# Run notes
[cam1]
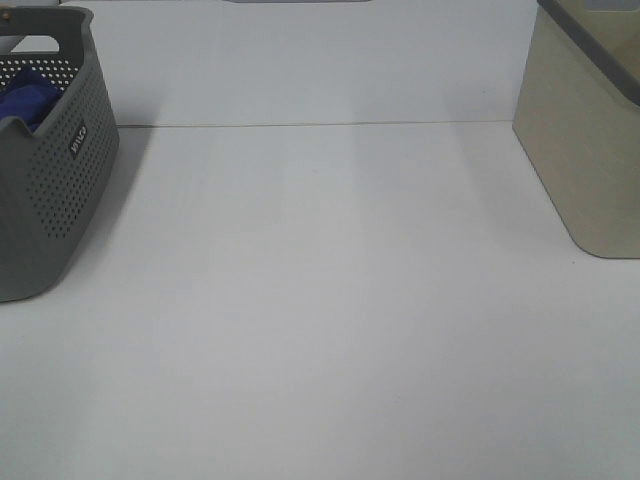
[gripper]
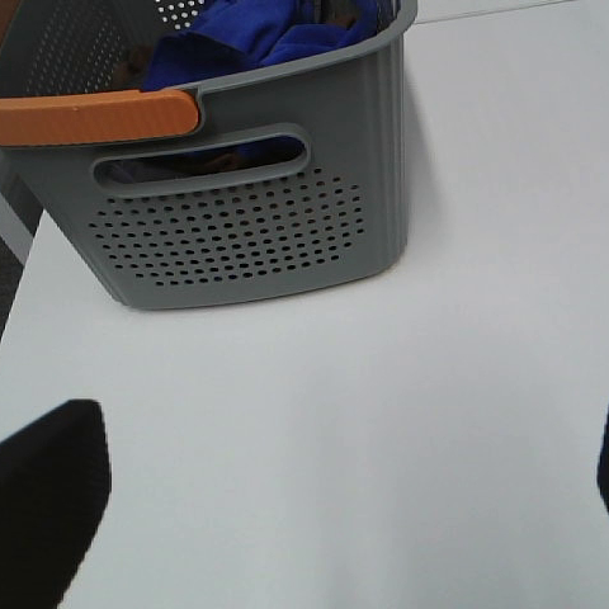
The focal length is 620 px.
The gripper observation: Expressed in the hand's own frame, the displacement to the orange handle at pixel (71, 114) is 136 mm to the left, 37 mm up and 219 mm forward.
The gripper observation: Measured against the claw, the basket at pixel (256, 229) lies left.
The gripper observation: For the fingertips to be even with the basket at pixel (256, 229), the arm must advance 282 mm.
